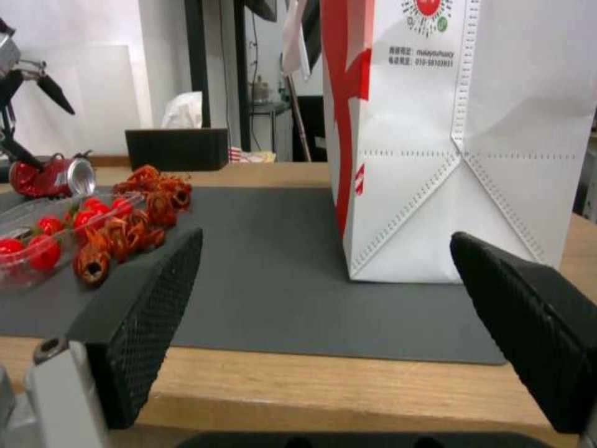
Operator: So how far away from us is the bag at x=460, y=136 in this picture?
Robot: 0.253 meters
Operator: What's the additional depth of the spot at pixel x=206, y=37 compared with the can at x=53, y=177?
Robot: 0.433 meters
Operator: How far from the camera would you say the spot at pixel x=92, y=202 is?
Robot: 0.409 meters
Operator: Depth to the spot at pixel x=222, y=312, please.
Robot: 0.254 meters
Operator: please estimate depth for the spot at pixel x=459, y=35
Robot: 0.238 meters
